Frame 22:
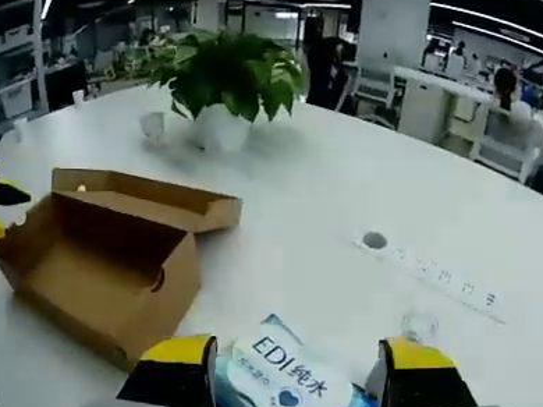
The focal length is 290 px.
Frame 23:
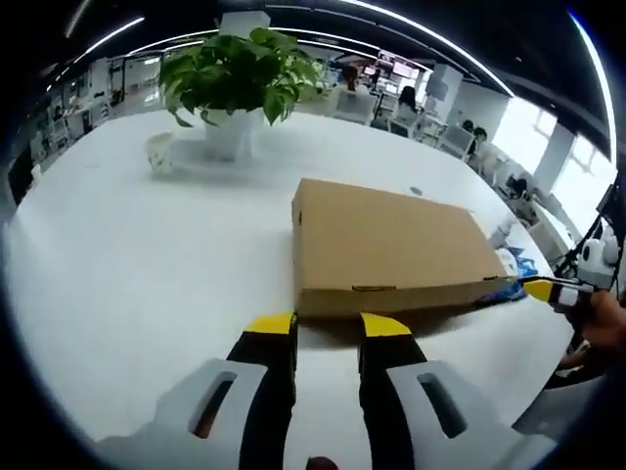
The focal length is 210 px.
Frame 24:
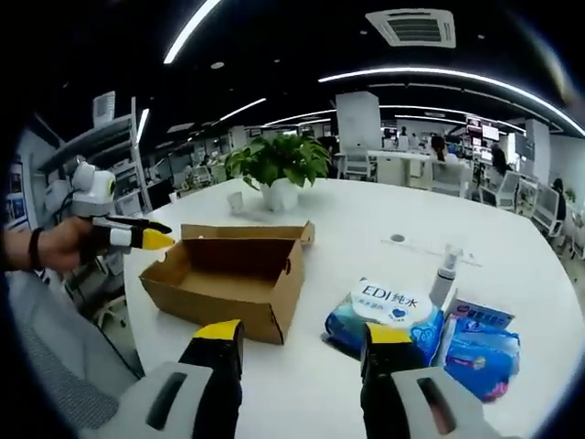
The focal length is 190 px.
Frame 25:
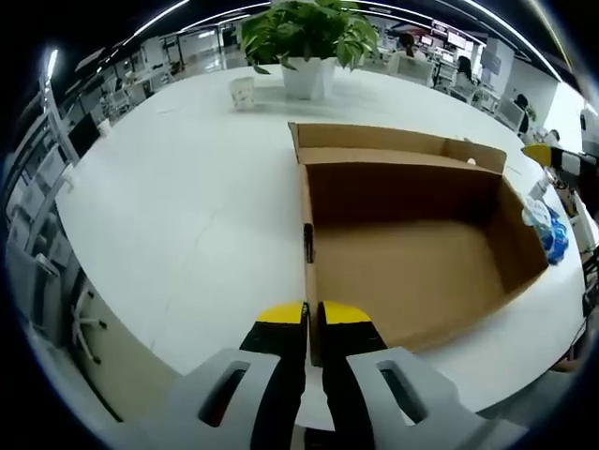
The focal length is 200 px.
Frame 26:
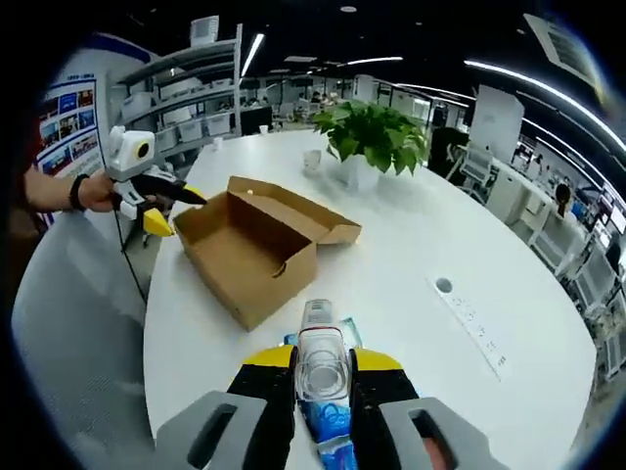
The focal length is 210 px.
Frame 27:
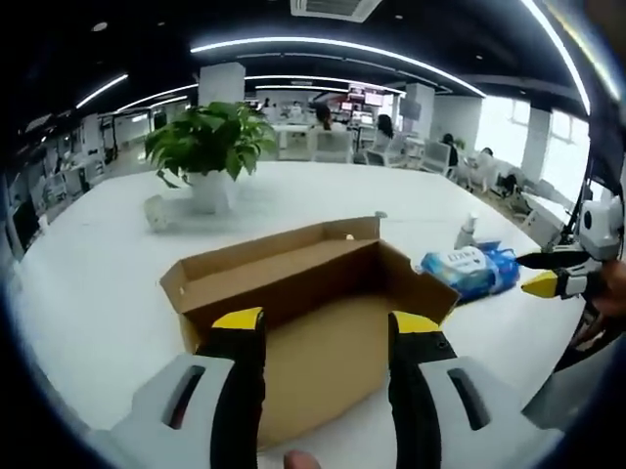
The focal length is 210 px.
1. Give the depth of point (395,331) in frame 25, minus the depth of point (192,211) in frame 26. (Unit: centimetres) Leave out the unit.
-24.2
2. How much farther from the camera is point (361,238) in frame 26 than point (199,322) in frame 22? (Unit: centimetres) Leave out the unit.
15.7
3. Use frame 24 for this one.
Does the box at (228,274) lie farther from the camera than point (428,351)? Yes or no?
Yes
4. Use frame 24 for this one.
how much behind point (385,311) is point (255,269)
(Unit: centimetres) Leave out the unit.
18.1
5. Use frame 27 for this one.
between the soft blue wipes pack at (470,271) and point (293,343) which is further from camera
soft blue wipes pack at (470,271)
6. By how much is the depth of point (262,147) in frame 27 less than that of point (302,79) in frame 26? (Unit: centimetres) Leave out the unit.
375.3
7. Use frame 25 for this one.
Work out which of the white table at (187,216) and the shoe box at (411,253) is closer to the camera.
shoe box
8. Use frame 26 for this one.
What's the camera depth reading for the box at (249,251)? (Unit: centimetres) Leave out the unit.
41.9
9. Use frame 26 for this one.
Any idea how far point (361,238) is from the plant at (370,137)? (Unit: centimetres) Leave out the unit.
30.8
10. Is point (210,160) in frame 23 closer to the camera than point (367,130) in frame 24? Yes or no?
Yes
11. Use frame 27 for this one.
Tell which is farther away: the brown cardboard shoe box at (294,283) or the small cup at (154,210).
small cup
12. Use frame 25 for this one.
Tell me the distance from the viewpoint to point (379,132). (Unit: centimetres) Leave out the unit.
28.2
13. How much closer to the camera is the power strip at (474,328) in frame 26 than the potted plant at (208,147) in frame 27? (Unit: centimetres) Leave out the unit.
9.4
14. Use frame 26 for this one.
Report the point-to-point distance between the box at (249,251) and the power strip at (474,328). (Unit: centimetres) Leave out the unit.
48.7
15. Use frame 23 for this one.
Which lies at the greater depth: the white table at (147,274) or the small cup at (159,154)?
small cup
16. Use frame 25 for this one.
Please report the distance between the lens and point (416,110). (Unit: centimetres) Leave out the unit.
44.8
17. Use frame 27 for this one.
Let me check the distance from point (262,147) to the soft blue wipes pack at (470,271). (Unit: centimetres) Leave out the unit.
56.4
